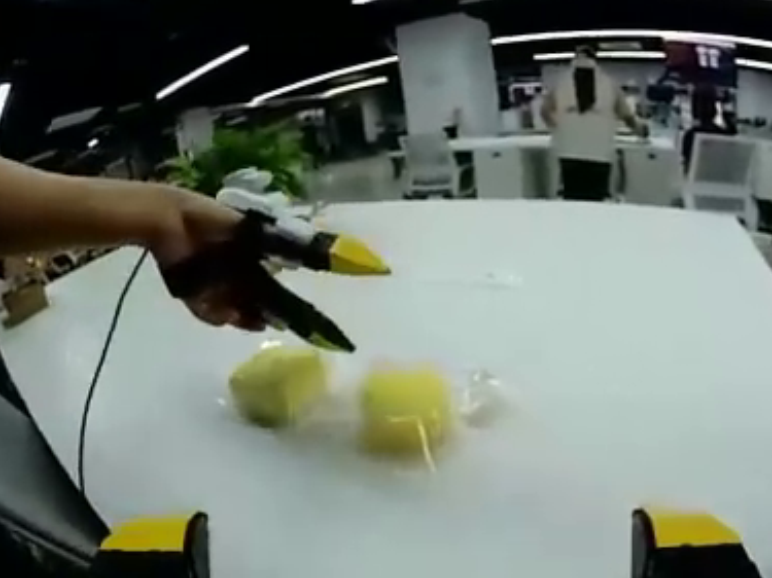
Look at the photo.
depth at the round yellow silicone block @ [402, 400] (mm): 366
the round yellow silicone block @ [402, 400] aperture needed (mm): 77
